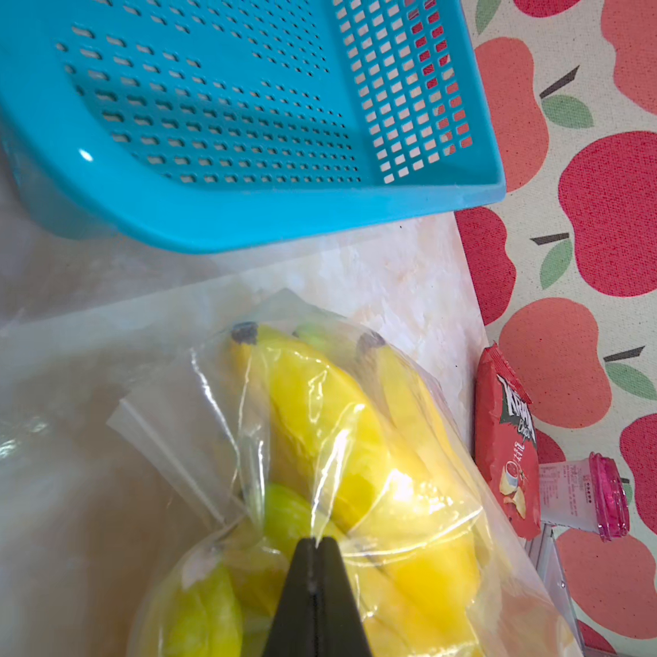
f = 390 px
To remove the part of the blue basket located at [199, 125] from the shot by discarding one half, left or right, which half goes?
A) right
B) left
B
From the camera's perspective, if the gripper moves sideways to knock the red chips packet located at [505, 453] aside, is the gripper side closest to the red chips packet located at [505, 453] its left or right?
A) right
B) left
A
